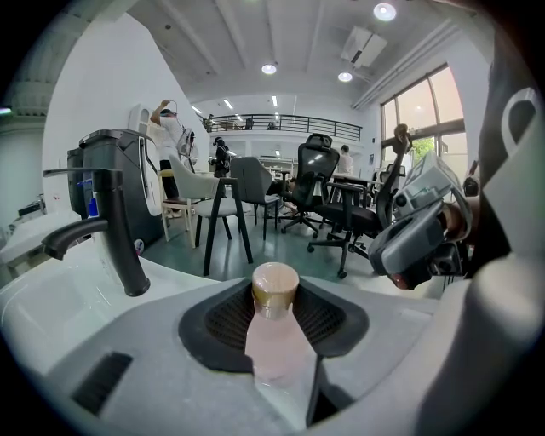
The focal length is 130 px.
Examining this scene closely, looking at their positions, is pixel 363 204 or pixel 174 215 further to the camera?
pixel 174 215

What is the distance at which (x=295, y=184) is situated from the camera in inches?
55.08

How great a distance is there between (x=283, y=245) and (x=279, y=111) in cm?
639.9

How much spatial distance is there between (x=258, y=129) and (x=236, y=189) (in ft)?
19.067

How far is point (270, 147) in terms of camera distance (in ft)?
18.424

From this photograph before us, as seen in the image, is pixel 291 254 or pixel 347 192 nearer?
pixel 347 192

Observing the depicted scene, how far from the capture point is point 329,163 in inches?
50.37

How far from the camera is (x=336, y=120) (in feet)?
15.888

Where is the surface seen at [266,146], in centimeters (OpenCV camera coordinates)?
(-27.3, -320.2, 561.6)

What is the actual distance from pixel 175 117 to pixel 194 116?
2.264 meters

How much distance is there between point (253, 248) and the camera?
120.7 cm

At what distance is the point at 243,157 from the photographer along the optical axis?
1.042m

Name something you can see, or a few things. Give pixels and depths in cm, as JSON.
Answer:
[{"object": "grey chair", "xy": [223, 184], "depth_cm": 66.8}, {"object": "railed mezzanine", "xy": [281, 124], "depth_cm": 516.9}]

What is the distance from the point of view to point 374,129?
156.30 inches

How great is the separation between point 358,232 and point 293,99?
21.478 ft

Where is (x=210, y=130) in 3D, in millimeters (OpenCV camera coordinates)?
(-3070, -4183, 5338)

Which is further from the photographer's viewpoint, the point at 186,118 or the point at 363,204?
the point at 186,118

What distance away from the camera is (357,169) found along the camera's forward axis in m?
5.466
